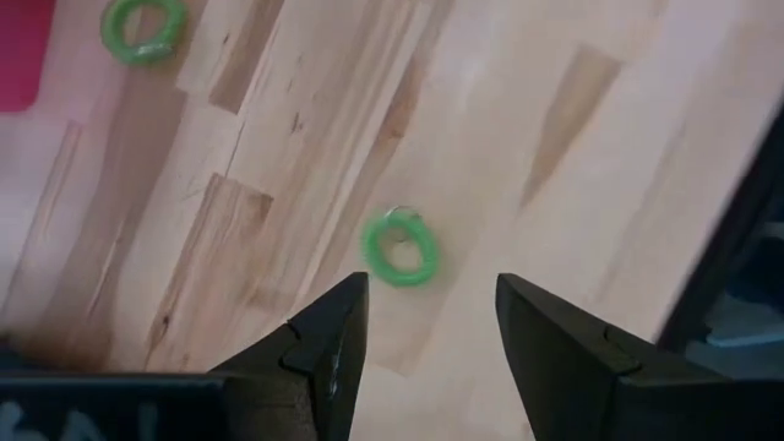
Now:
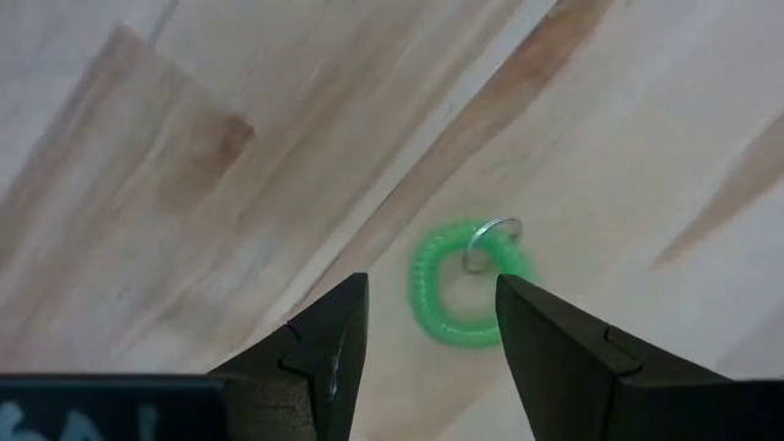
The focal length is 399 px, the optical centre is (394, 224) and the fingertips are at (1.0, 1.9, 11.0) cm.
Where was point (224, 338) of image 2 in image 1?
[280, 309]
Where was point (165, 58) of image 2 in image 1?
[232, 179]
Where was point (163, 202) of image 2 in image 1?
[241, 242]
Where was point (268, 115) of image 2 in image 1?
[277, 189]
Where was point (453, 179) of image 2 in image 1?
[371, 193]
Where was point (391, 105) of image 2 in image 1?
[331, 167]
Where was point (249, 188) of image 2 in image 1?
[276, 225]
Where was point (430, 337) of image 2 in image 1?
[389, 285]
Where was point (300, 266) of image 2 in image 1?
[308, 261]
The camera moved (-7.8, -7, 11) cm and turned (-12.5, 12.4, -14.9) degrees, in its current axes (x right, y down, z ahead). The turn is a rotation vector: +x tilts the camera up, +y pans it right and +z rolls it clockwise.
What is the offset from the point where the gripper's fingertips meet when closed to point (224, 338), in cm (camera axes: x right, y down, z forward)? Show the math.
In image 1: (280, 309)
Lens distortion: small
With the camera's turn undone = (280, 309) rotated by (12.5, -12.4, 14.9) degrees = (173, 179)
Parallax in y = 179 - 338 = -159 px
Pixels from centre = 179 - 224 = -45 px
Depth = (focal length * move down - pixels from centre * move ahead) / parallax = (399 * (-7) - (-45) * 11) / (-159) = (-2793 - (-495)) / (-159) = -2298 / (-159) = 14.5 cm
Right of the camera = (x - centre x) * depth / focal length = (224 - 394) * 14.5 / 399 = -6.2 cm
Down from the camera = (y - centre y) * depth / focal length = (338 - 224) * 14.5 / 399 = 4.1 cm
From the fingertips = (right, down, depth) - fingertips = (-6.2, 4.1, 14.5) - (1.0, 1.9, 11.0) = (-7.2, 2.2, 3.5) cm
Would closing now pinch that exact spot? no
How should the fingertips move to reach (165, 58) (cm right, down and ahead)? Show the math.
In image 1: (232, 179)
Lens distortion: too large to triangulate
Estimated depth: about 11.1 cm
Right of the camera = (x - centre x) * depth / focal length = (165 - 394) * 11.1 / 399 = -6.4 cm
Down from the camera = (y - centre y) * depth / focal length = (58 - 224) * 11.1 / 399 = -4.6 cm
From the fingertips = (right, down, depth) - fingertips = (-6.4, -4.6, 11.1) - (1.0, 1.9, 11.0) = (-7.4, -6.5, 0.1) cm
Would closing now pinch that exact spot? no
